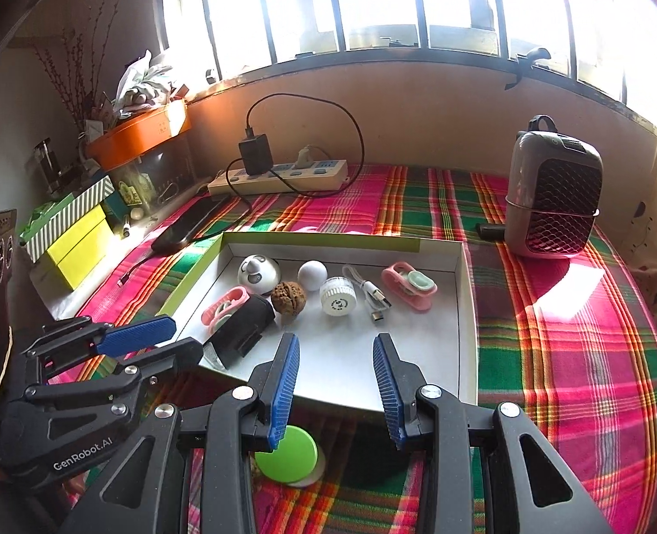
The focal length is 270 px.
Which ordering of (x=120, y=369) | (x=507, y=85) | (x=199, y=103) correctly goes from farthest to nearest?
(x=199, y=103) > (x=507, y=85) > (x=120, y=369)

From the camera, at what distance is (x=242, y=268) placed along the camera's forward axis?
241mm

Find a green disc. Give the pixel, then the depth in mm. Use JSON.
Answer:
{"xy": [288, 455], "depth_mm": 110}

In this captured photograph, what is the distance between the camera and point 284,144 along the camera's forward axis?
0.500m

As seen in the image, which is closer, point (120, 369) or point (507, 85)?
point (120, 369)

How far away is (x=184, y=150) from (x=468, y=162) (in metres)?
0.604

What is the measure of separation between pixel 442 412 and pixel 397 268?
15.9 cm

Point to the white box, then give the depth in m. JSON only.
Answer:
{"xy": [466, 330], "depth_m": 0.165}

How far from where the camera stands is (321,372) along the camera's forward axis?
178mm

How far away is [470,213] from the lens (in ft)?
1.009

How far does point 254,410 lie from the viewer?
0.072 m

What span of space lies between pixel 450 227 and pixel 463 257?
4.28 inches

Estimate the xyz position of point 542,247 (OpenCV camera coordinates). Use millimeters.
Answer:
(213, -21, 204)

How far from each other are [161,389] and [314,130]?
1.563ft

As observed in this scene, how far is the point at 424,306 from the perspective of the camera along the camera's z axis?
0.668 ft

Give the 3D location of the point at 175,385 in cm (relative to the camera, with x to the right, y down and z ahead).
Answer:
(-12.6, 9.7, 17.9)

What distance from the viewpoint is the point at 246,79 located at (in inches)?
16.92

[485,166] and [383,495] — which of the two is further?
[485,166]

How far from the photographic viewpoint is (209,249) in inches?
10.01
